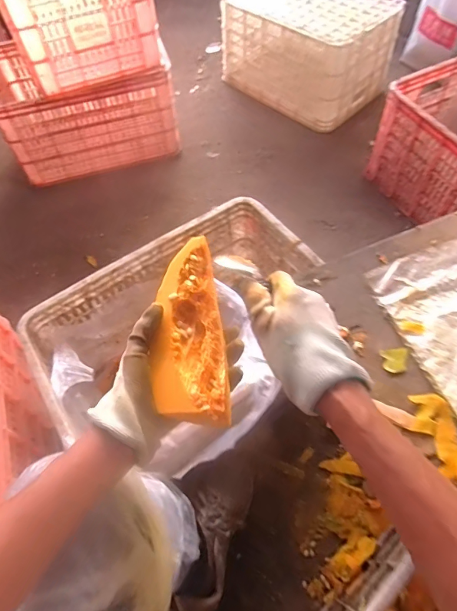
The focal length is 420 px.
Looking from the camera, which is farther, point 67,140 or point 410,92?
point 67,140

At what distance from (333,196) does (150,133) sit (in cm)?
60.0

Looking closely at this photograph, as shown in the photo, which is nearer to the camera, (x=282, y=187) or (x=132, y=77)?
(x=132, y=77)

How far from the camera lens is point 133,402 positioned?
15.78 inches

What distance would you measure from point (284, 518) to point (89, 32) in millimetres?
1163

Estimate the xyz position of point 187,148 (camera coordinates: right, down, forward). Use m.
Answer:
(-0.136, -0.519, 1.375)

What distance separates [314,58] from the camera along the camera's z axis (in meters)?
1.256

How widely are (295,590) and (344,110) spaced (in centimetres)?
131.5

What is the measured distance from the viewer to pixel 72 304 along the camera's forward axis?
789mm

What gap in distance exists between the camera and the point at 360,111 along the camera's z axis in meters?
1.449

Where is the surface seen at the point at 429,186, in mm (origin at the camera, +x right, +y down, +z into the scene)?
(507, -303, 1070)

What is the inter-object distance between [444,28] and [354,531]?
1.504 metres

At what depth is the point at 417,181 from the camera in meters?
1.099

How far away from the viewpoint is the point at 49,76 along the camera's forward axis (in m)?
1.033

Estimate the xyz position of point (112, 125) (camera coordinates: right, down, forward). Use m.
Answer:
(-0.342, -0.532, 1.217)

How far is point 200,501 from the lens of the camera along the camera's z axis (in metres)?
0.735

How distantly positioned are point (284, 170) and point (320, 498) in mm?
1005

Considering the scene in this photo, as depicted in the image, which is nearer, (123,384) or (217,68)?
(123,384)

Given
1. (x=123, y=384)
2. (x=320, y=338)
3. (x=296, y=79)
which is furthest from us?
(x=296, y=79)

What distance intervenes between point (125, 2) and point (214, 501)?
3.577ft

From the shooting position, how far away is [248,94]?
5.064 ft

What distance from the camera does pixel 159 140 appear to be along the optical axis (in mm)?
1281

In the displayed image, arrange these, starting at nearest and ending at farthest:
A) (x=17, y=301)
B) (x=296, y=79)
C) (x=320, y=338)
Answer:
(x=320, y=338)
(x=17, y=301)
(x=296, y=79)
